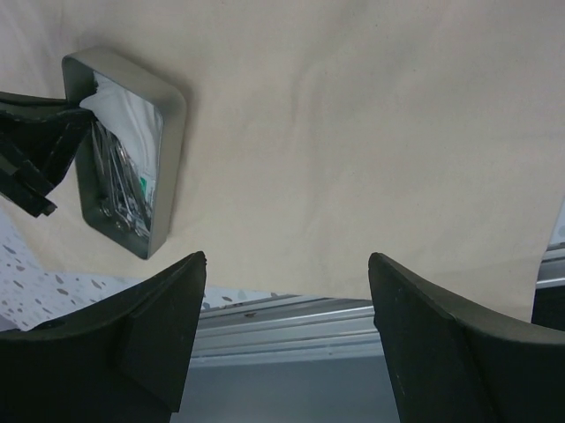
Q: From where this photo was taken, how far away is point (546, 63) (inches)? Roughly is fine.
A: Around 8 inches.
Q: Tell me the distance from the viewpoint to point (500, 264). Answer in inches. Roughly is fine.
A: 12 inches, roughly.
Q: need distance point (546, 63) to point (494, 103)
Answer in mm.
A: That's roughly 33 millimetres.
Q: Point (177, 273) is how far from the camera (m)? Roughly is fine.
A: It's about 0.11 metres away.
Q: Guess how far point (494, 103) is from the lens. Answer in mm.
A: Roughly 224 millimetres.
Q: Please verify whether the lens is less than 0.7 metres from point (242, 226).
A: yes
